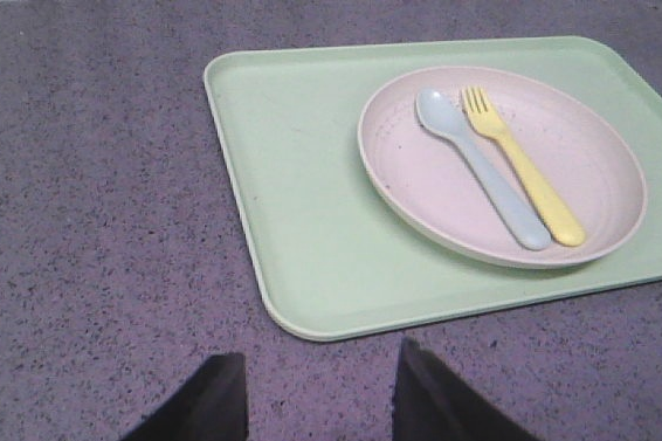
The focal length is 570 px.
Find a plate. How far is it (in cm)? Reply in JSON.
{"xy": [416, 170], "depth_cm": 40.7}
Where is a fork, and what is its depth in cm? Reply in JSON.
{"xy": [484, 117], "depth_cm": 44.7}
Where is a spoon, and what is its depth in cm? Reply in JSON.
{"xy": [438, 111], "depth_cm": 43.6}
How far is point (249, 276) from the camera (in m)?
0.339
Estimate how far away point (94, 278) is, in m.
0.325
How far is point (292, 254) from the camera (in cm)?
35.2
